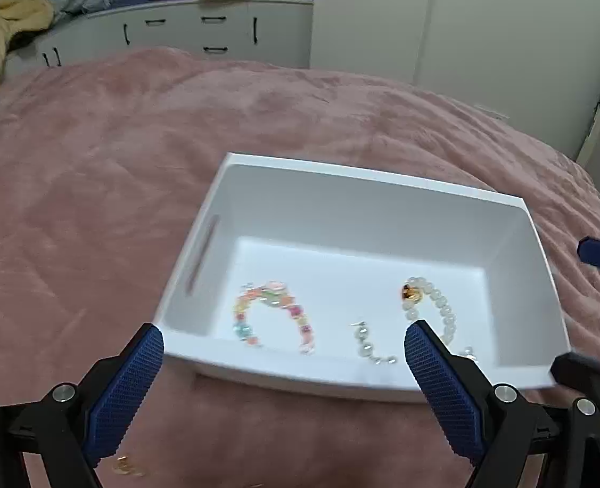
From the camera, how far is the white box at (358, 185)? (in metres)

About 0.274 m.

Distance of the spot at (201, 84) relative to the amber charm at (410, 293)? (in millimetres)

About 523 mm.

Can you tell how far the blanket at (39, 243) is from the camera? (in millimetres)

About 287 mm.

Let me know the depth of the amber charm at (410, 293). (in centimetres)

About 31.4 cm.

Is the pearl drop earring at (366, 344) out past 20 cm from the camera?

Yes.

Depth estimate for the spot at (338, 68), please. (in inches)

About 41.8 in.

